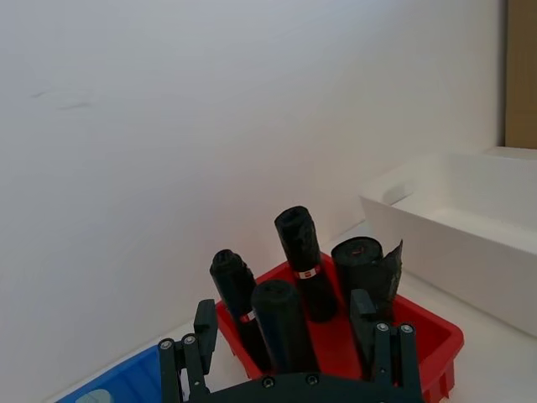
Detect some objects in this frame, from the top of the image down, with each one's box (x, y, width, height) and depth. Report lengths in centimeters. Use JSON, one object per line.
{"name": "white plastic box", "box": [361, 154, 176, 182], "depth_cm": 54.9}
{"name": "black plastic bag roll", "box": [274, 207, 63, 115], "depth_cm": 38.1}
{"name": "black plastic bag roll", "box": [331, 237, 72, 85], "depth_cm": 28.2}
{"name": "black plastic bag roll", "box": [210, 249, 60, 122], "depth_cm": 34.7}
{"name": "red plastic bin", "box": [216, 254, 248, 149], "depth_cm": 31.9}
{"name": "black plastic bag roll", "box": [252, 280, 66, 94], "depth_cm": 26.2}
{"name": "blue plastic bin", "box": [59, 346, 102, 57], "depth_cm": 38.1}

